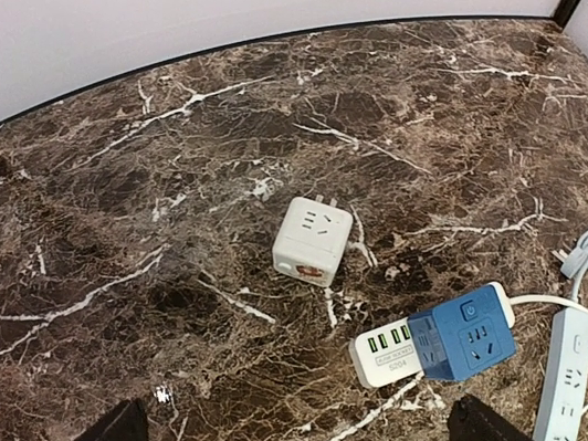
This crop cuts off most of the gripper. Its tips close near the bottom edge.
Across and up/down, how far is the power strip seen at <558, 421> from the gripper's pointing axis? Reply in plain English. To center the power strip seen at <558, 421> on the tool axis, the gripper moves 25.3 cm right and 19.7 cm down.
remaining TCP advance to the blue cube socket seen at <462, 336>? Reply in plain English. Only counting the approach direction, the blue cube socket seen at <462, 336> is forward of the fingertip plane by 13.3 cm.
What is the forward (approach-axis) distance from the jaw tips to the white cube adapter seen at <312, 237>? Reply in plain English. Only counting the approach direction, the white cube adapter seen at <312, 237> is forward of the fingertip plane by 22.3 cm.
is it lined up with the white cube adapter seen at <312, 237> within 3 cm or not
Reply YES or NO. NO
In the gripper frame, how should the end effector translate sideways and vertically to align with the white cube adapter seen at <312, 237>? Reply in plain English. The in-plane displacement from the gripper axis to the white cube adapter seen at <312, 237> amounts to 1.1 cm right and 5.1 cm down.
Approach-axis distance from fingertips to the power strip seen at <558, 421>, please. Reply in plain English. Only counting the approach direction, the power strip seen at <558, 421> is forward of the fingertip plane by 10.9 cm.
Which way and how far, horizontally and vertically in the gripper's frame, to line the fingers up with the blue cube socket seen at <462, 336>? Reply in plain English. The sideways and vertical offset from the gripper's axis to the blue cube socket seen at <462, 336> is 11.8 cm right and 8.8 cm down.
